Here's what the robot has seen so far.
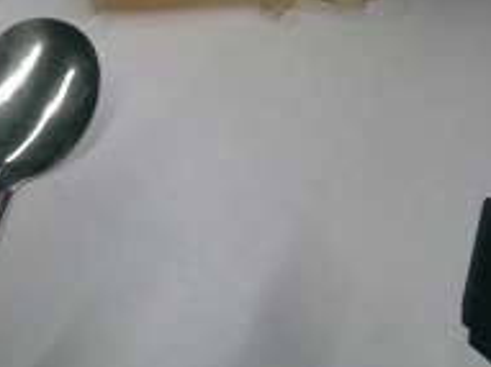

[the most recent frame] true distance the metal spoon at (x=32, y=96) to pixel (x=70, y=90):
0.4in
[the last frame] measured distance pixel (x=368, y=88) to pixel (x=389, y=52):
1.0in
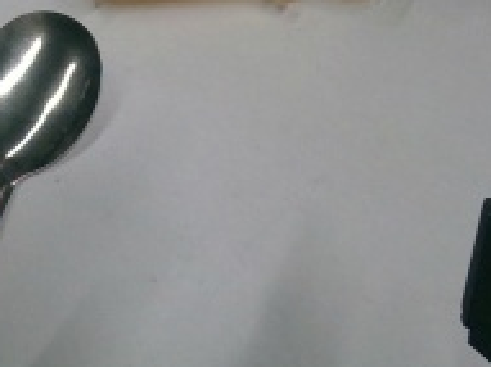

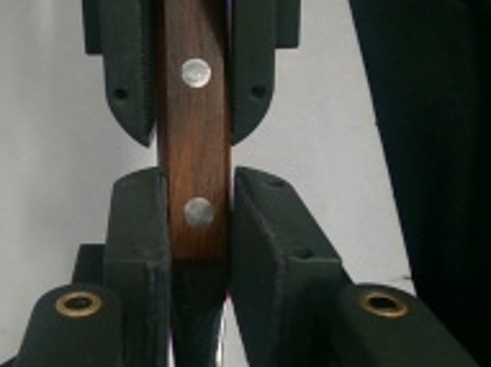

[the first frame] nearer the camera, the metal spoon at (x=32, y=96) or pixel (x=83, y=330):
Pixel (x=83, y=330)
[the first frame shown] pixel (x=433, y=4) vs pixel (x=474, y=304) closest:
Pixel (x=474, y=304)
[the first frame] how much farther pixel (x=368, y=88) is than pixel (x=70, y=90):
2.3in
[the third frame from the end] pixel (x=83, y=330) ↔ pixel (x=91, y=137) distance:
2.4in
